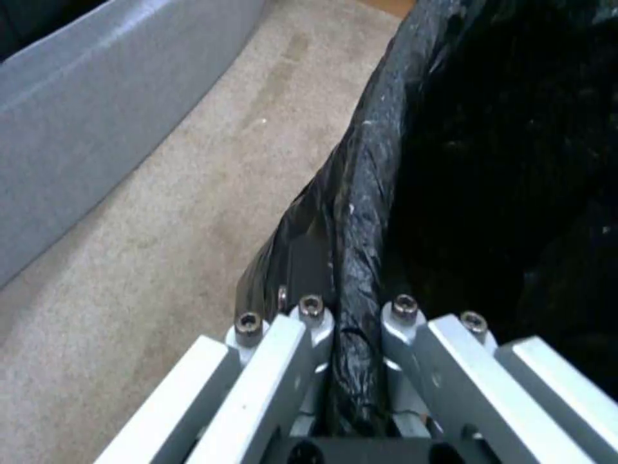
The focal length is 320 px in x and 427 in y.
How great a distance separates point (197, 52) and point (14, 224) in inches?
13.08

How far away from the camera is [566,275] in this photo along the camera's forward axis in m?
0.202

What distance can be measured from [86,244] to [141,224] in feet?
0.254

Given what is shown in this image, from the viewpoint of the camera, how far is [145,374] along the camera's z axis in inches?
15.53

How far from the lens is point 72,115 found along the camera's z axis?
15.65 inches

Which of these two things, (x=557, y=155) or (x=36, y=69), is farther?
(x=36, y=69)

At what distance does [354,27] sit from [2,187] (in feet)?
2.408

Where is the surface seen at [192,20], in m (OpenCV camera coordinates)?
(-0.192, -0.261, 0.513)

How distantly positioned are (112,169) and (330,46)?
0.516 m

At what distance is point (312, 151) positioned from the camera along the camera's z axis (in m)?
0.595

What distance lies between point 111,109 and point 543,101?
497 mm

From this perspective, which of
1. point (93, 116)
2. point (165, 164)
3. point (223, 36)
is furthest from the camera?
point (223, 36)

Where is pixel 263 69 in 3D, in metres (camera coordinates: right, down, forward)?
(-0.100, -0.265, 0.685)

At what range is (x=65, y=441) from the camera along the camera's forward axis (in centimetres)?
35.4

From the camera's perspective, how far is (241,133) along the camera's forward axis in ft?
1.952

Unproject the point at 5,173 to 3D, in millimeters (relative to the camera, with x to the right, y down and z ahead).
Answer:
(-352, -51, 360)

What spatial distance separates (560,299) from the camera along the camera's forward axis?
20.7 cm

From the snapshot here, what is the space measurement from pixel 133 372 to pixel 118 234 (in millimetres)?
167

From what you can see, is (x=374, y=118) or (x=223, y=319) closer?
(x=374, y=118)

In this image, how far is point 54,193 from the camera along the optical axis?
41.9cm

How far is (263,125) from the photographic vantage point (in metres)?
0.611

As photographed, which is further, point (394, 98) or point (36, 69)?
point (36, 69)

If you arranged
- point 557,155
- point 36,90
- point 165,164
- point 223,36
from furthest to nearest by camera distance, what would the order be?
point 223,36 > point 165,164 > point 36,90 > point 557,155
